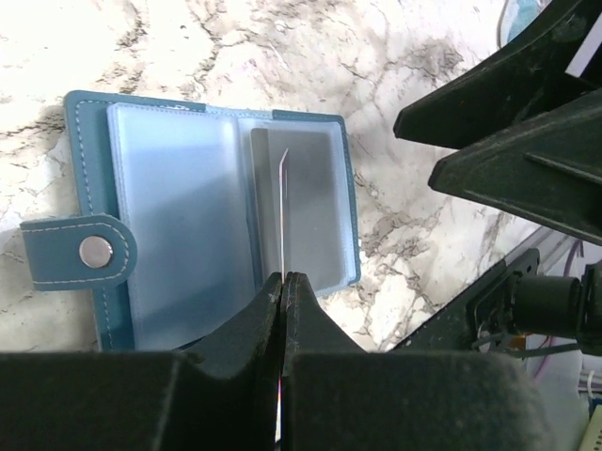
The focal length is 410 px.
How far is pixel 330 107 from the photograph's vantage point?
248mm

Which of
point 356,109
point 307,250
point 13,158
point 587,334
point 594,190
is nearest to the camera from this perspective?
point 13,158

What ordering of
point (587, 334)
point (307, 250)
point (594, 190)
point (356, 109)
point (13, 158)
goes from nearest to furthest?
point (13, 158)
point (594, 190)
point (307, 250)
point (356, 109)
point (587, 334)

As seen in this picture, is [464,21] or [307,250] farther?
[464,21]

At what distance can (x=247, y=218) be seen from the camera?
0.193m

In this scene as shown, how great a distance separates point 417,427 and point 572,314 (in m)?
0.430

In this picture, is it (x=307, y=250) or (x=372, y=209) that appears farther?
(x=372, y=209)

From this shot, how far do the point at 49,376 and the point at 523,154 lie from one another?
0.543 feet

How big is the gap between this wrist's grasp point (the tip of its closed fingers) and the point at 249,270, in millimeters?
48

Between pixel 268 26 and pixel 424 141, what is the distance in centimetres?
10.2

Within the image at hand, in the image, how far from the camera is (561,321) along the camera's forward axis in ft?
1.253

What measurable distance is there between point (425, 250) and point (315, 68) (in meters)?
0.168

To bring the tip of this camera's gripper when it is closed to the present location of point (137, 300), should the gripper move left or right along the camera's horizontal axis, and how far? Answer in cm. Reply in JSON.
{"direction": "left", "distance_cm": 5.4}

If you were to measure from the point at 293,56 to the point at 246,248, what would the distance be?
0.112 meters

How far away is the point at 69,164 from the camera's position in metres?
0.148

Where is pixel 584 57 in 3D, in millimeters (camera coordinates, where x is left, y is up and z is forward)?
(-140, 83, 199)

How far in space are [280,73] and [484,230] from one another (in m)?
0.283

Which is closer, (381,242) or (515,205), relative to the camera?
(515,205)

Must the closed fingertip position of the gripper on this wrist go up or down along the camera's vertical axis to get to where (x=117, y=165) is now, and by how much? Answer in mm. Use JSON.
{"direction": "up", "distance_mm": 41}

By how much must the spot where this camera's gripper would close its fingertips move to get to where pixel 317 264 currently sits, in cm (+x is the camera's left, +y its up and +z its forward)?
(-1.4, -0.1, 7.3)

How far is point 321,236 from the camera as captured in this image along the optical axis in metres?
0.225

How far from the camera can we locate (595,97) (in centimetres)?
14.4

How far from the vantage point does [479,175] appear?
6.22 inches

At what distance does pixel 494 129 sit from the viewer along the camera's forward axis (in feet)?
0.702

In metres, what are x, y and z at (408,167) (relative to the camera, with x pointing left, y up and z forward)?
(-0.081, 0.044, 0.308)

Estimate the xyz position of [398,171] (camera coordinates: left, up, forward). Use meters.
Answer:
(-0.071, 0.039, 0.298)

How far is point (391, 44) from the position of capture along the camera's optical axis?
296 millimetres
